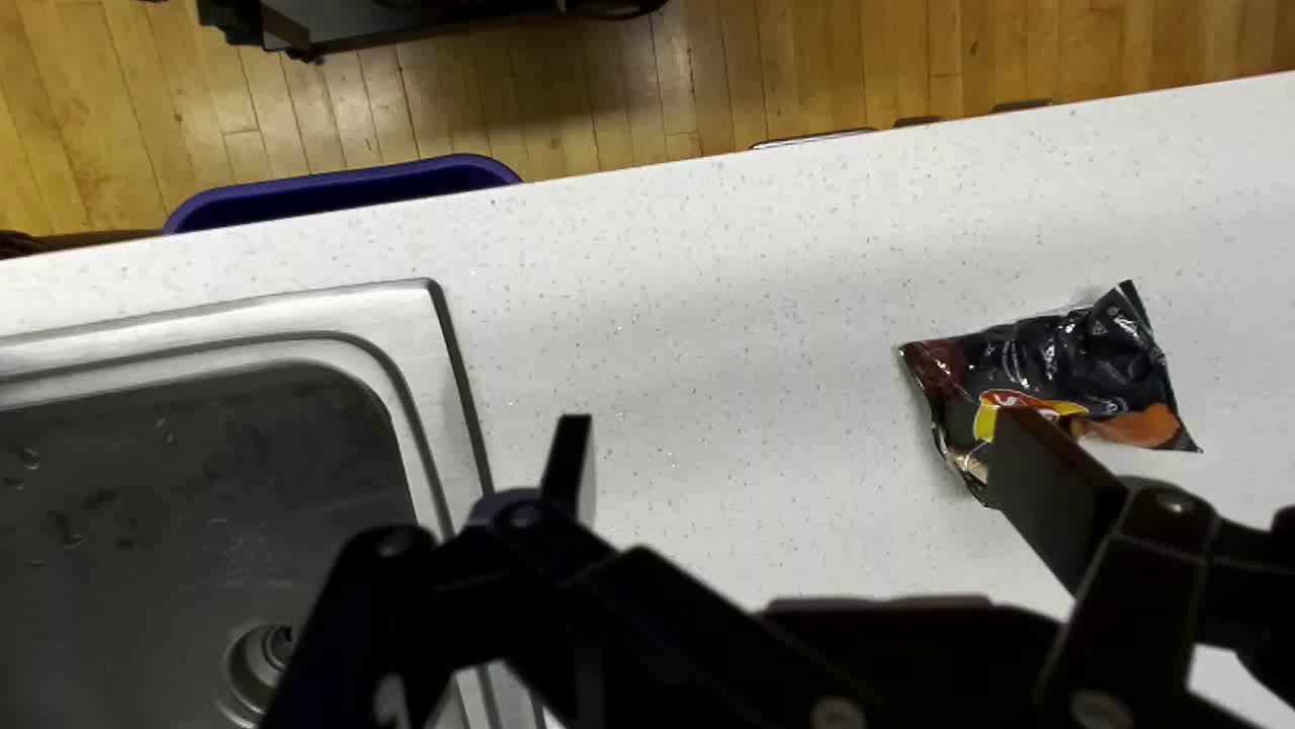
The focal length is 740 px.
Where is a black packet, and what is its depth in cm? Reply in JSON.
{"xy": [1072, 366], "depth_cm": 46.5}
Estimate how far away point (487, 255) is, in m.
0.431
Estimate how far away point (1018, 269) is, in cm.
47.0
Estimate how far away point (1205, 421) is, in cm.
51.7
